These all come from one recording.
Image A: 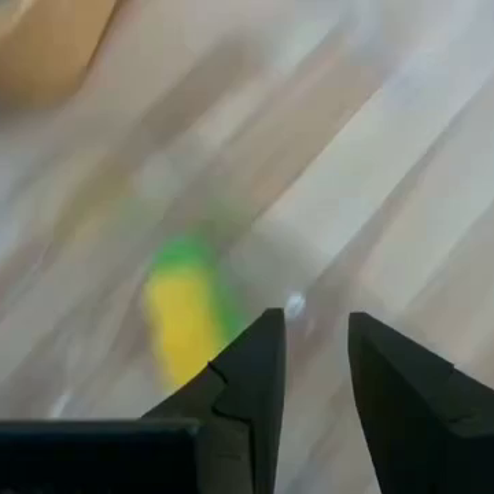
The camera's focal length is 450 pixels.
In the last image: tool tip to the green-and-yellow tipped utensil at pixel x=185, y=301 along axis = 5 inches
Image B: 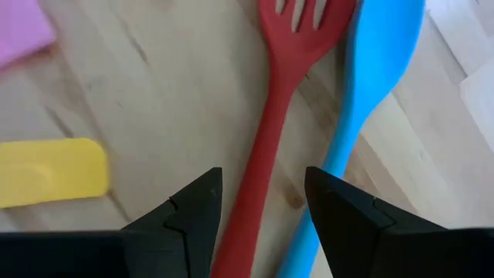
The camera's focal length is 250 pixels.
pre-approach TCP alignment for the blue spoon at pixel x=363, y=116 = right by 2 inches and up by 1 inch
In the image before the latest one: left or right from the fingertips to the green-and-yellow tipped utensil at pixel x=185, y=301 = left
